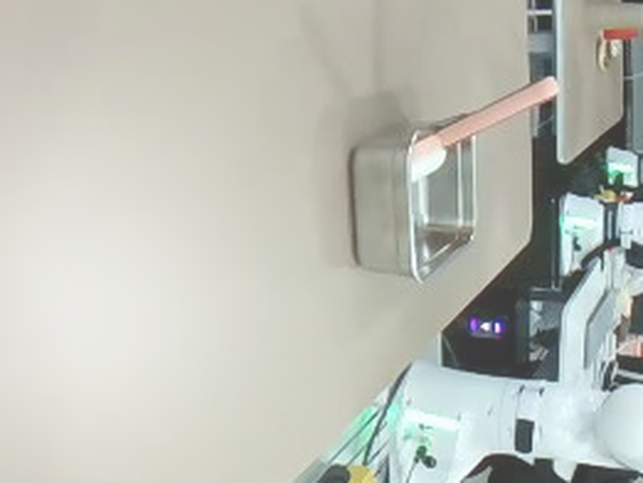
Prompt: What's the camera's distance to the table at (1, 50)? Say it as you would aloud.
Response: Thirty-eight centimetres.

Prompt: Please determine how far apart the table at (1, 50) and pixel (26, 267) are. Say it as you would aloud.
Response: Ten centimetres.

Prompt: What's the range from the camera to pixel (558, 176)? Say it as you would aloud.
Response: Two hundred twenty-four centimetres.

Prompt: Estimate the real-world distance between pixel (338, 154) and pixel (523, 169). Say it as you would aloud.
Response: Sixty-two centimetres.

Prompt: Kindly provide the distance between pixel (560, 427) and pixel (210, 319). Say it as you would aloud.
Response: Seventy-seven centimetres.

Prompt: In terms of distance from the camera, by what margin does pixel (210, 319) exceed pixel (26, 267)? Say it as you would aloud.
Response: Fifteen centimetres.

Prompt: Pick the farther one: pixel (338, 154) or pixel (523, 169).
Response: Pixel (523, 169).

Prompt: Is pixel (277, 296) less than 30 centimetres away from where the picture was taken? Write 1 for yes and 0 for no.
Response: 0

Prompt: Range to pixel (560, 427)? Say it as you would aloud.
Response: One hundred eighteen centimetres.

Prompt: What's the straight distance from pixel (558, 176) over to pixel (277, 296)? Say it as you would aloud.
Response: One hundred seventy-five centimetres.

